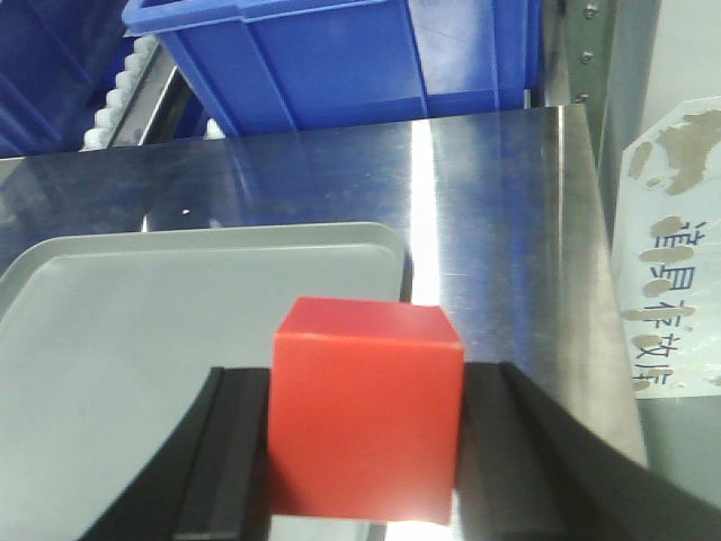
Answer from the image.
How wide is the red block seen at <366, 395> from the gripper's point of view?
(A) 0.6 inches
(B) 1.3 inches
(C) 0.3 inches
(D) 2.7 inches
(B) 1.3 inches
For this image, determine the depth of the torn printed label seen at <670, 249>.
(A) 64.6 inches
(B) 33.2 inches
(B) 33.2 inches
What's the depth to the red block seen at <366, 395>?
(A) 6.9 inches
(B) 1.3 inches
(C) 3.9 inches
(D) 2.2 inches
(C) 3.9 inches
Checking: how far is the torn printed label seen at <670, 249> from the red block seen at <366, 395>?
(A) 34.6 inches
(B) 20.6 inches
(A) 34.6 inches
